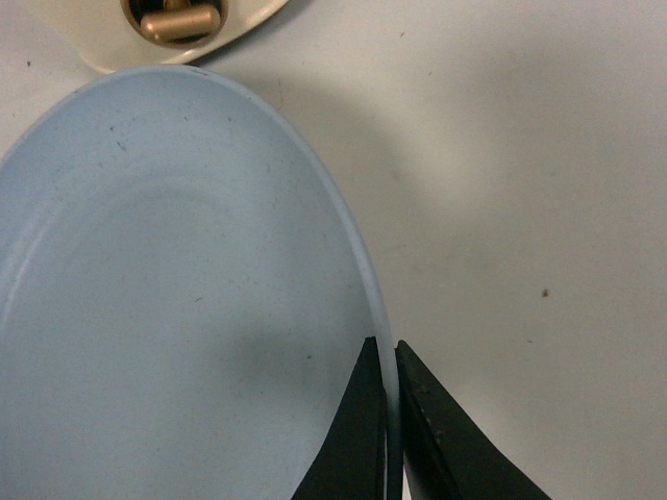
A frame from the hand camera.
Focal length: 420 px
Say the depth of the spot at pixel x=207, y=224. 0.149 metres
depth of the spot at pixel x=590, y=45 0.159 metres
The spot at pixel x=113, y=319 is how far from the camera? 0.160 metres
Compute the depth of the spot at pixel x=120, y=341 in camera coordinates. 0.156 metres
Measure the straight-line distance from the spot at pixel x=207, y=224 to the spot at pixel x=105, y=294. 0.055 metres
